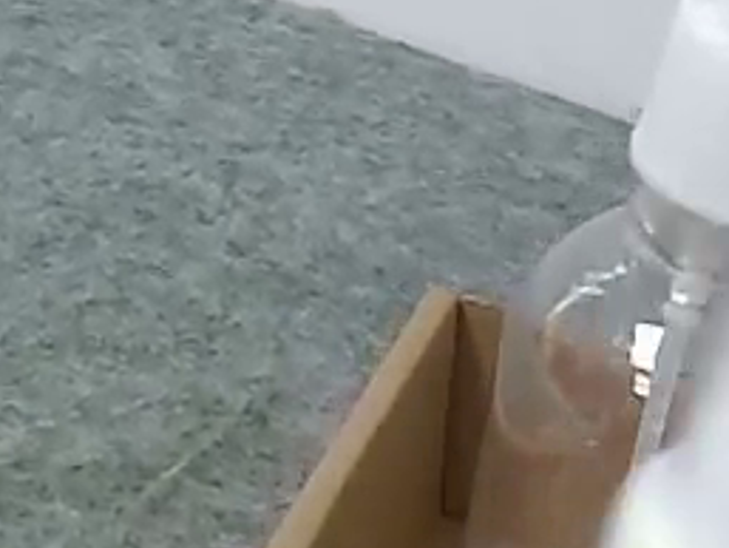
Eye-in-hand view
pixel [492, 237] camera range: 33 centimeters
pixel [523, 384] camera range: 17 centimeters
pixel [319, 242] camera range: 32 centimeters
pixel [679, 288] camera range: 15 centimeters
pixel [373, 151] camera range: 35 centimeters
